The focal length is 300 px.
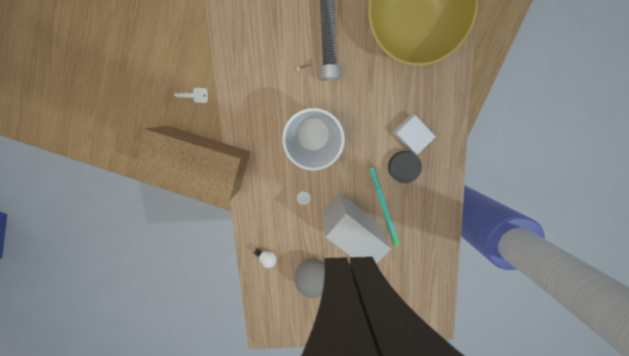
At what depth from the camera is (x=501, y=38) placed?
16.07 inches

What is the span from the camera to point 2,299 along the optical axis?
1.17 m

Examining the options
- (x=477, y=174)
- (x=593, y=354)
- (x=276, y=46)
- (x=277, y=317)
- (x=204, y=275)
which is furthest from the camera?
(x=593, y=354)

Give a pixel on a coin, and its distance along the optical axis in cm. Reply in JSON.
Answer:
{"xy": [303, 198], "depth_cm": 45.3}

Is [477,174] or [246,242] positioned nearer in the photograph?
[246,242]

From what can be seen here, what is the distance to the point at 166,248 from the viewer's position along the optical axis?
3.709 ft

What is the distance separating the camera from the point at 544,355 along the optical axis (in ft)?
4.14

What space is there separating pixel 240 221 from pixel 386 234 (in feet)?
0.75

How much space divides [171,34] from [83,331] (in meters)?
1.38

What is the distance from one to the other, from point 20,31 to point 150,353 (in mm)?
1292

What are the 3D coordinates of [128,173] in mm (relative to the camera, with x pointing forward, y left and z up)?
(444, 280, 7)

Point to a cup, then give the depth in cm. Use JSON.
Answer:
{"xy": [313, 139], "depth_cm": 43.1}

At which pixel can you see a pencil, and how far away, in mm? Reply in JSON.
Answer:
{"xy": [383, 203], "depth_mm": 451}

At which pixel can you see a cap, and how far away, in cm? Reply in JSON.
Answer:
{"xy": [404, 166], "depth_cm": 43.0}

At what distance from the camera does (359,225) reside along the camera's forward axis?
36.4 cm

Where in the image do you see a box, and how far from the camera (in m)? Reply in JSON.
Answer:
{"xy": [354, 229], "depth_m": 0.365}

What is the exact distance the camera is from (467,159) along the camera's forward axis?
1.07 metres

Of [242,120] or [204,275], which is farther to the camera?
[204,275]

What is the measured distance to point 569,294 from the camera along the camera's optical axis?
0.32 meters

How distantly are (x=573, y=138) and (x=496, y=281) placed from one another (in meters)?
0.59

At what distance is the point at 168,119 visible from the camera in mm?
427

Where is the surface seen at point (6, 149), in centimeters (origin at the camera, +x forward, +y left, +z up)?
(103.8, 108.7, 9.8)

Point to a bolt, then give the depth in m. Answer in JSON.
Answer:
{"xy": [328, 41], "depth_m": 0.382}
